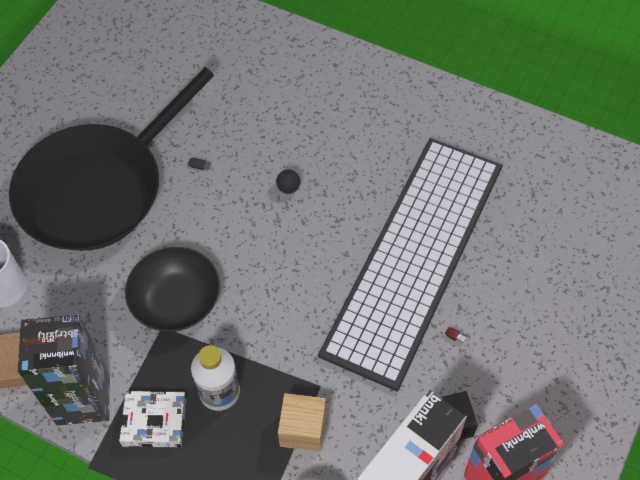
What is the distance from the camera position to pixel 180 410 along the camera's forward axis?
1.434m

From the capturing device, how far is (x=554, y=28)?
2.666m

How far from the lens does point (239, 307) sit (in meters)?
1.543

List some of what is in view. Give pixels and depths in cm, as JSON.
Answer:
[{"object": "bottle", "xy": [215, 378], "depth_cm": 137.4}, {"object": "bowl", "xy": [172, 289], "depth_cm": 155.4}]

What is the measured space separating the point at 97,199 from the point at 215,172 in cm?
19.7

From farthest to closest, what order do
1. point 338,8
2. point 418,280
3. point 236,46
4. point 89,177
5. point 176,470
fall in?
point 338,8
point 236,46
point 89,177
point 418,280
point 176,470

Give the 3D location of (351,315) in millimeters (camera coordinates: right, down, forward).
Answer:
(47, 114, 1515)

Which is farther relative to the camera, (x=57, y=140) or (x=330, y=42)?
(x=330, y=42)

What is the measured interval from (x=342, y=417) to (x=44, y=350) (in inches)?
17.12

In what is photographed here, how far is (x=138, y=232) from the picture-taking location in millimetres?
1613

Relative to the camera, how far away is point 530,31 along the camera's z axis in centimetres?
266.3

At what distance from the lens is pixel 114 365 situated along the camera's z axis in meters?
1.499

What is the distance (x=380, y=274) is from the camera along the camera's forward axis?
5.093 feet

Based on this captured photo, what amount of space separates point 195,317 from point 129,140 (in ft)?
1.110

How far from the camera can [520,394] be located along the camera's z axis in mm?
1466

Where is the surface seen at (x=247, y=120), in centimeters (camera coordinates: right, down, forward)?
(-12.4, -20.5, 172.0)

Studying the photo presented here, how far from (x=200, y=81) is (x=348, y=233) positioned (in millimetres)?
360

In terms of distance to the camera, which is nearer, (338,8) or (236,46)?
(236,46)
